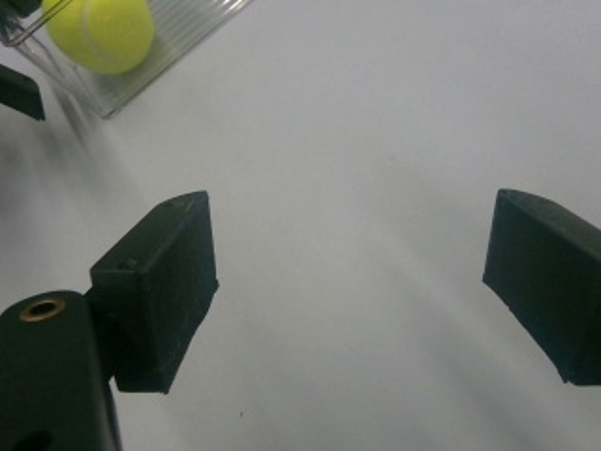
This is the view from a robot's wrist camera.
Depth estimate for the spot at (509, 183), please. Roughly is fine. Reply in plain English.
The distance between the lens and the spot at (509, 183) is 0.18 m.
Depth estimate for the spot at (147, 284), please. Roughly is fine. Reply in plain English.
The distance between the lens and the spot at (147, 284) is 0.07 m.
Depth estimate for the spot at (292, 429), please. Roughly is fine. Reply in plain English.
The distance between the lens and the spot at (292, 429) is 0.17 m.
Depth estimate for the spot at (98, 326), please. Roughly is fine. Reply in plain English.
The distance between the lens and the spot at (98, 326) is 0.07 m.
